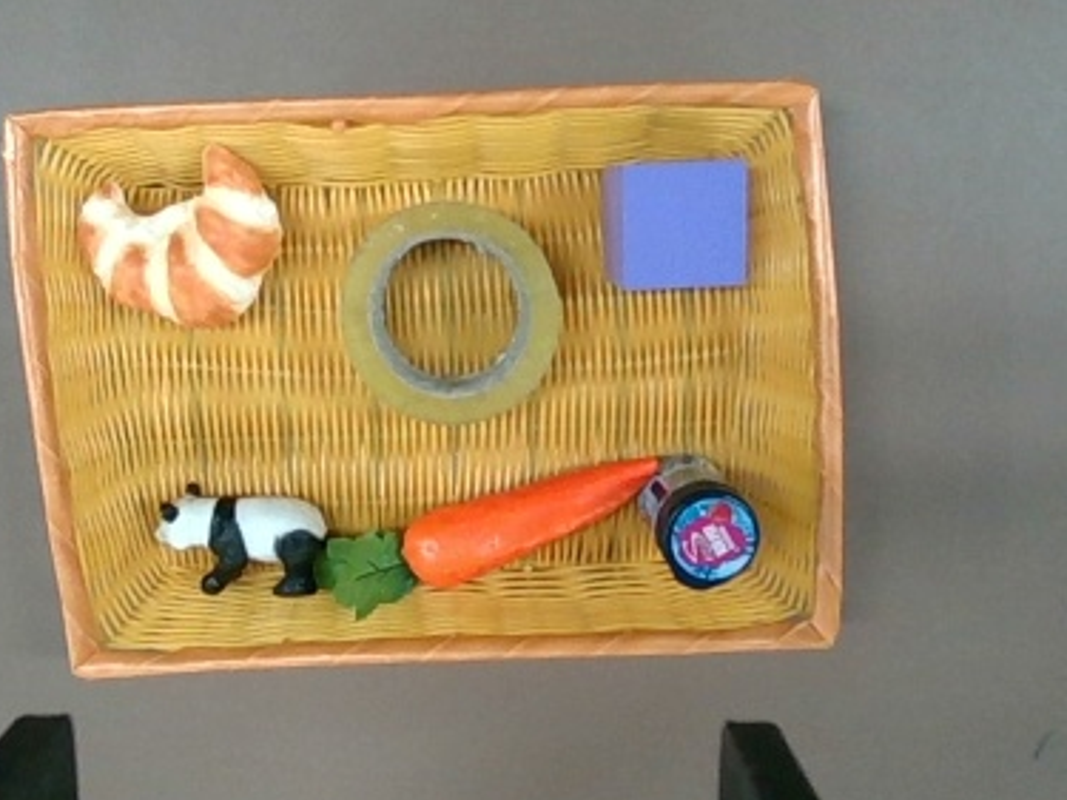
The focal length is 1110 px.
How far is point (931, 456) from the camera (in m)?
0.617
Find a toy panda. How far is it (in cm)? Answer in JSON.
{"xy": [246, 530], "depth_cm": 58.5}
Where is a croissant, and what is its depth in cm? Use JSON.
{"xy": [189, 260], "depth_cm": 54.8}
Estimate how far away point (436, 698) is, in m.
0.633
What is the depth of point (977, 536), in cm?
62.3
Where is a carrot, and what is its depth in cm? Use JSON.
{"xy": [462, 542], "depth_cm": 58.3}
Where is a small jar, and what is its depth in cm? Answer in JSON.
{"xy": [707, 530], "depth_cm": 52.9}
